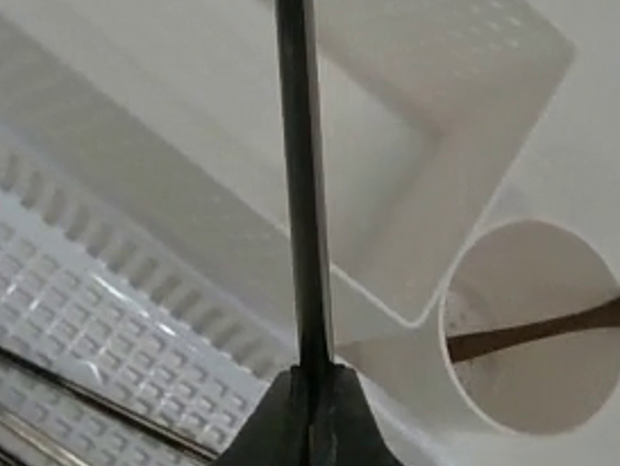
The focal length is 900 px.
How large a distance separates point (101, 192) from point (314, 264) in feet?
0.53

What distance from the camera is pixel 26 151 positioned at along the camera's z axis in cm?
29.9

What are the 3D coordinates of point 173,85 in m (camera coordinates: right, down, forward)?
(-0.053, -0.057, 0.355)

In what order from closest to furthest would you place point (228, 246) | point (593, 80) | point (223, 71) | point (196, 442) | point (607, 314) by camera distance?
point (228, 246)
point (607, 314)
point (196, 442)
point (223, 71)
point (593, 80)

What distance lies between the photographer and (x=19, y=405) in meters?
0.31

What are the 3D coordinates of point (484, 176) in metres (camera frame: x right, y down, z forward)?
(0.058, -0.019, 0.298)

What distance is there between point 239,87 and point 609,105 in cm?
18.5

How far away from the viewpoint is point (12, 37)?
243 millimetres

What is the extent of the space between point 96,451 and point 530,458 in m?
0.18

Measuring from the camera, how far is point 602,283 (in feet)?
1.02

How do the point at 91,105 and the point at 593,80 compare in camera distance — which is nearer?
the point at 91,105

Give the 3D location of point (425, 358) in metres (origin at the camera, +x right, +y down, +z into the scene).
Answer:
(0.038, 0.041, 0.291)

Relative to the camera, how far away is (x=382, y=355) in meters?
0.31

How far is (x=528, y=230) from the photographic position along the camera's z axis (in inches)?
12.23

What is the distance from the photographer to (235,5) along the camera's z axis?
0.37 m

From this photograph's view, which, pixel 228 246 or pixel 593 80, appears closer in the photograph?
pixel 228 246

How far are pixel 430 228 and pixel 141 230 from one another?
0.324ft

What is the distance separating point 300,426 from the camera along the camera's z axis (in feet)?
0.37

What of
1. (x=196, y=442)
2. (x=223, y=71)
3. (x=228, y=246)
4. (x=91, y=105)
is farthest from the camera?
(x=223, y=71)

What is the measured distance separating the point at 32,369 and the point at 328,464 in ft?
0.77

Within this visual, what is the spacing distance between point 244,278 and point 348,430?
0.19 metres

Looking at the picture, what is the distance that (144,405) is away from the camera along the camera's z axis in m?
0.33

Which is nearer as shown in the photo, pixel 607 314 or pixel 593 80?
pixel 607 314
